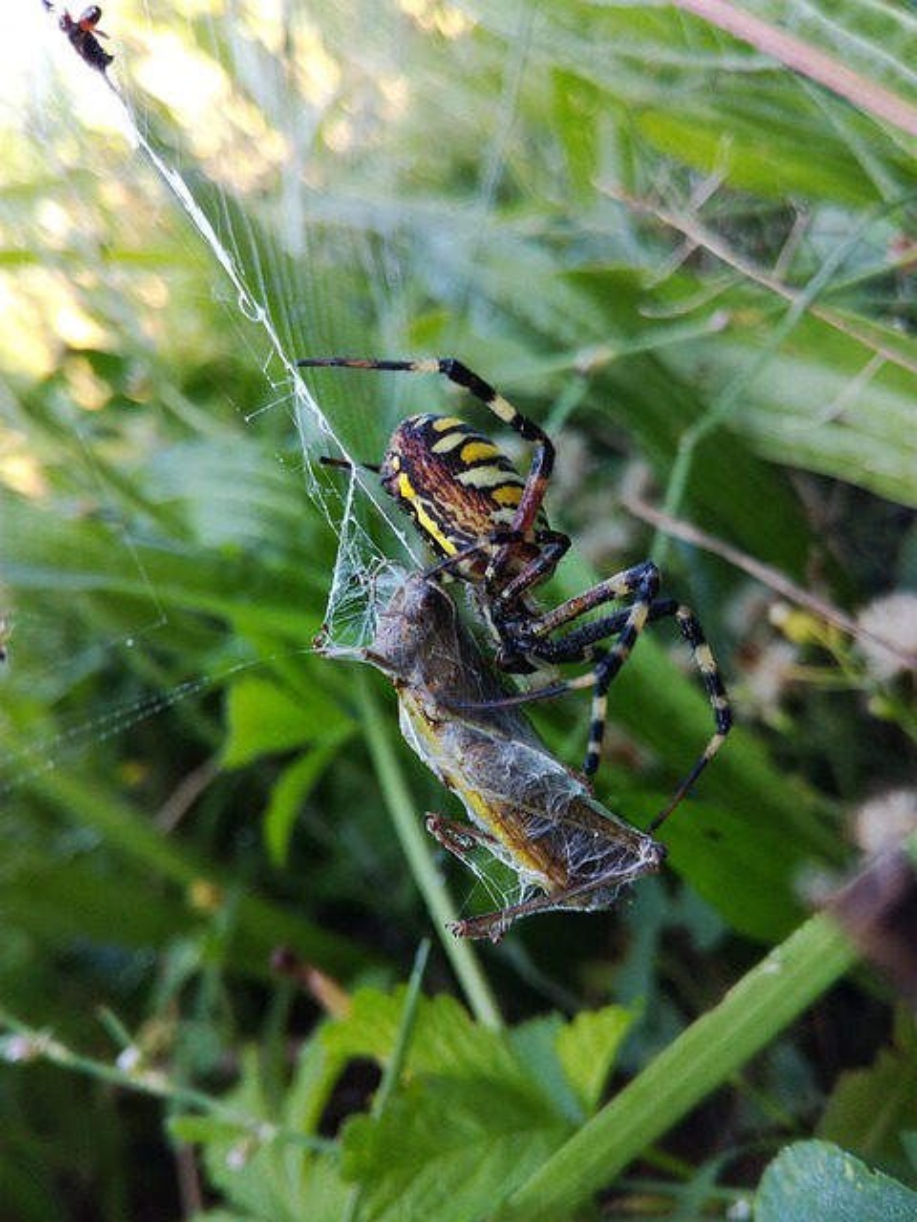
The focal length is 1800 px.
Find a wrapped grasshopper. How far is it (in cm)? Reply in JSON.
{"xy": [499, 768], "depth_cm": 10.4}
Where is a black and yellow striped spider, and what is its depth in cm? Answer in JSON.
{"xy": [524, 552], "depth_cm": 13.1}
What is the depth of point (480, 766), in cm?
10.4
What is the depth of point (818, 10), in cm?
12.5
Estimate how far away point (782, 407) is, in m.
0.162
